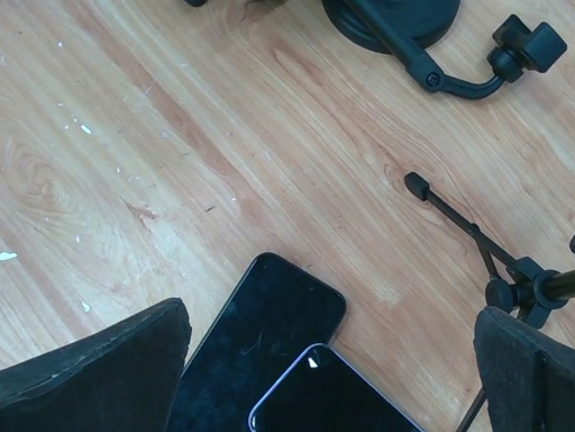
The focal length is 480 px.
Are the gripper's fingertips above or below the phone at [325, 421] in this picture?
above

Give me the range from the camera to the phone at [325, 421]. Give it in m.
about 0.304 meters

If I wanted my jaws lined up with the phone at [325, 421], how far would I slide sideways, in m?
left 0.009 meters

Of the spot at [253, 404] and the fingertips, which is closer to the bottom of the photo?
the spot at [253, 404]

